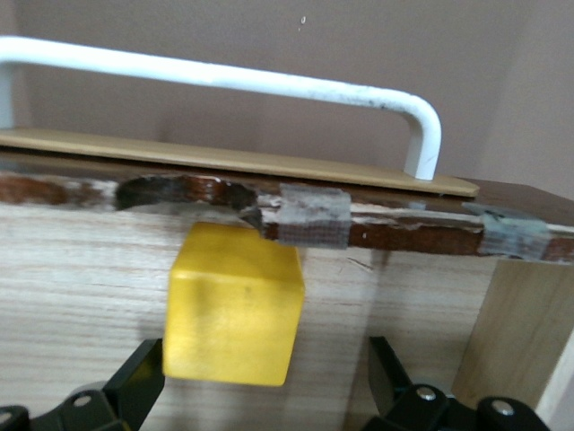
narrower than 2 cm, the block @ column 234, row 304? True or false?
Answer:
false
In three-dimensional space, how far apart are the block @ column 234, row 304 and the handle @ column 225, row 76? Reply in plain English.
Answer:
Looks like 8.0 cm.
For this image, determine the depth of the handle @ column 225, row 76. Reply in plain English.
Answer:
11.6 cm, roughly.
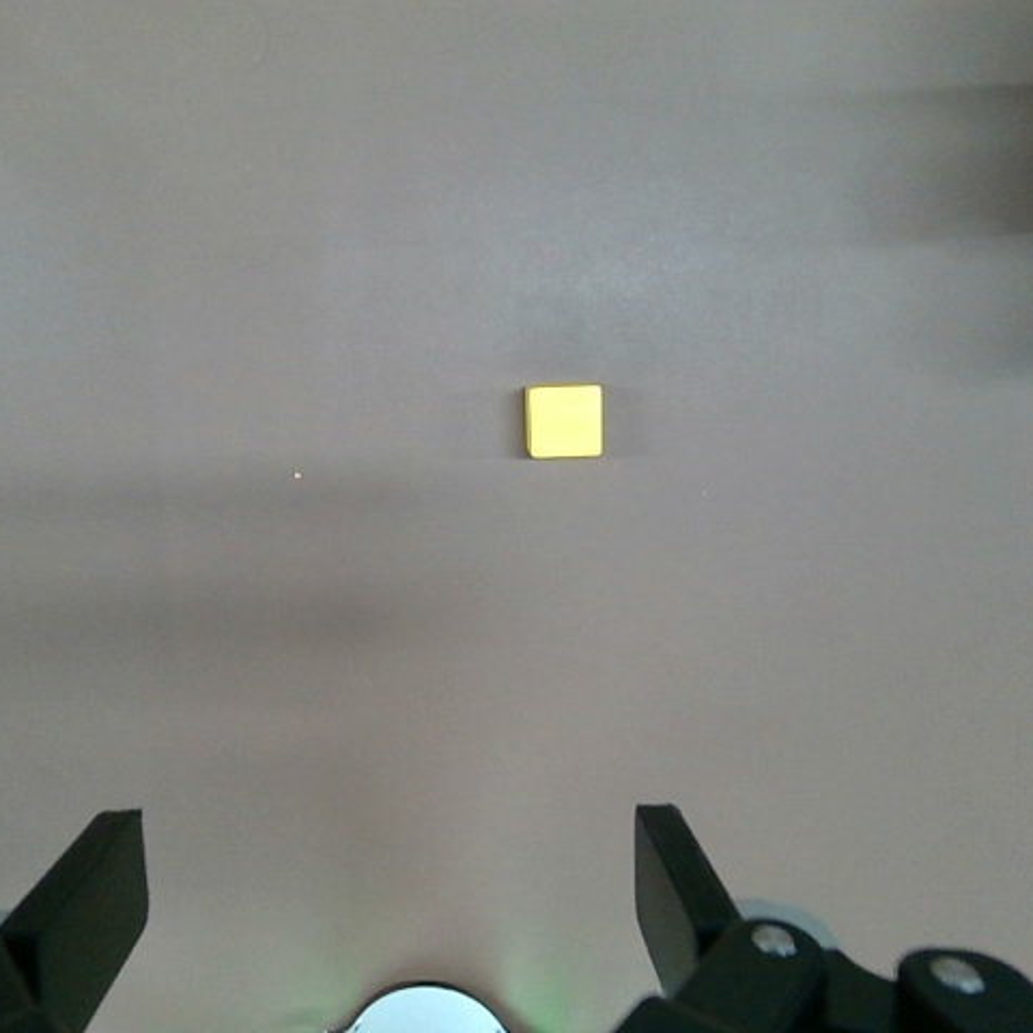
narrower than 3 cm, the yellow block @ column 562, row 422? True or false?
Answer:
false
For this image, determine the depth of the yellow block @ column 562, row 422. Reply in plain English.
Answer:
58.3 cm, roughly.
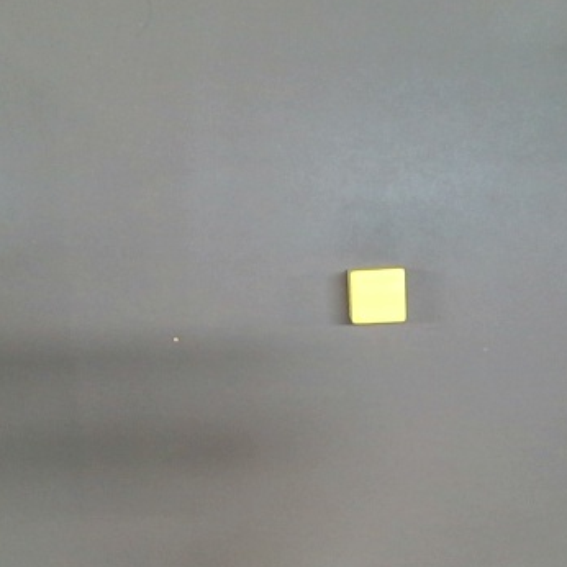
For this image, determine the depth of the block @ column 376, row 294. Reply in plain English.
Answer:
58.4 cm, roughly.
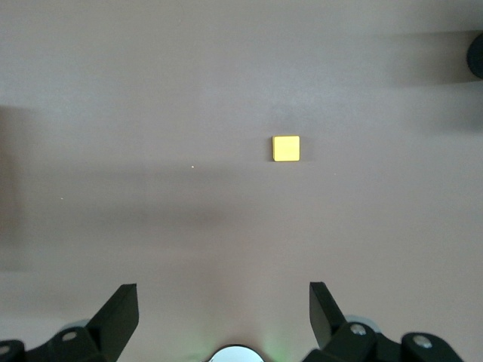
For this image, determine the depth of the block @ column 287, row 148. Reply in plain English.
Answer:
58.4 cm, roughly.
